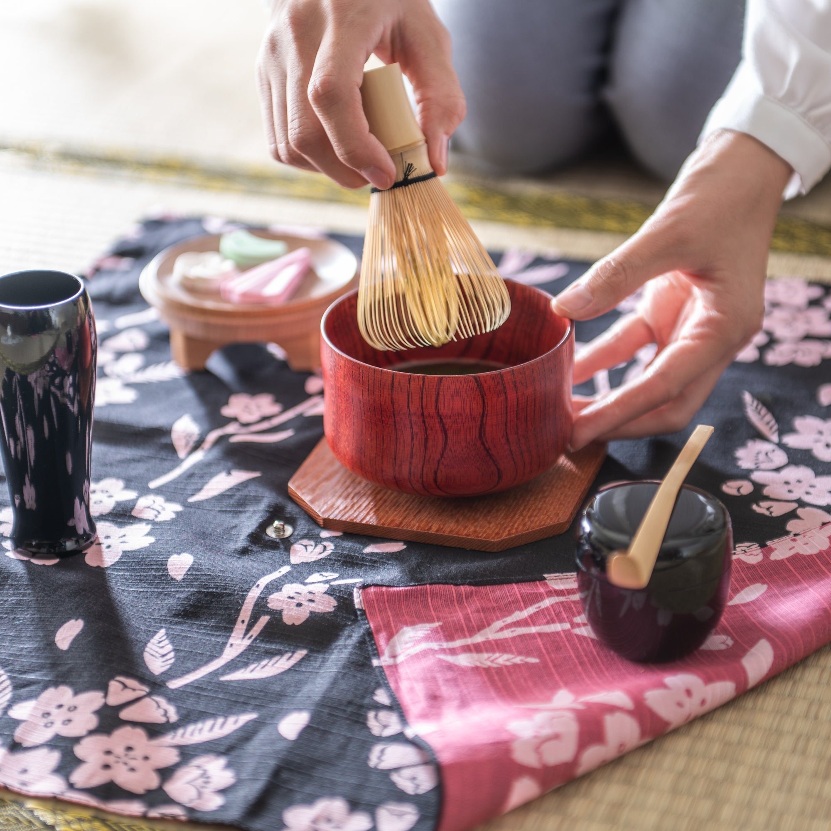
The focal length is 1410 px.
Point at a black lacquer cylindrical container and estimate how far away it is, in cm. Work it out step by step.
Position in the image: (671, 578)
Edge pixels: (651, 482), (658, 660)
Size in pixels = √((658 − 651)² + (660 − 482)²) = 178 px
Physical size ≈ 7.1 cm
Depth = focal length × physical size / size in pixels = 1410 × 7.1 / 178 = 56.2 cm
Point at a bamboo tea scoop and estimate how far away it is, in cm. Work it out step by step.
Position in the image: (655, 519)
Edge pixels: (620, 587), (705, 424)
Size in pixels = √((705 − 620)² + (587 − 424)²) = 184 px
Physical size ≈ 7.2 cm
Depth = focal length × physical size / size in pixels = 1410 × 7.2 / 184 = 55.2 cm
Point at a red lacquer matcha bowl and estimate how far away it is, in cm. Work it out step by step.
Position in the image: (450, 405)
Edge pixels: (323, 415), (570, 390)
Size in pixels = √((570 − 323)² + (415 − 390)²) = 248 px
Physical size ≈ 11.4 cm
Depth = focal length × physical size / size in pixels = 1410 × 11.4 / 248 = 64.8 cm
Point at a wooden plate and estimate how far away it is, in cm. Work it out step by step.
Position in the image: (248, 320)
Edge pixels: (158, 313), (353, 285)
Size in pixels = √((353 − 158)² + (313 − 285)²) = 197 px
Physical size ≈ 11.3 cm
Depth = focal length × physical size / size in pixels = 1410 × 11.3 / 197 = 80.9 cm
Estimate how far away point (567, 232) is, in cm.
103.6
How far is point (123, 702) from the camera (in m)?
0.589
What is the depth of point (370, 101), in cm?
62.8
